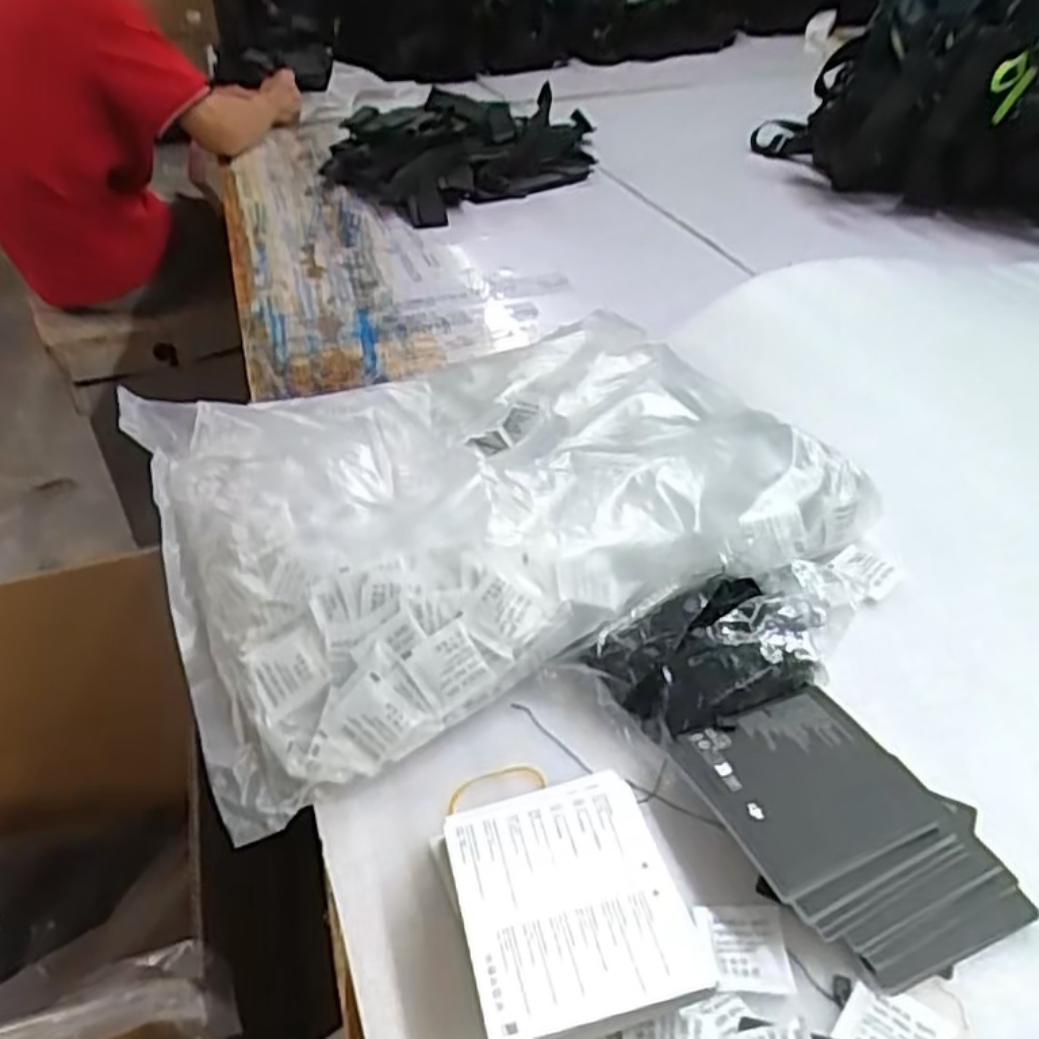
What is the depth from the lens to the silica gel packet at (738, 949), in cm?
39.5
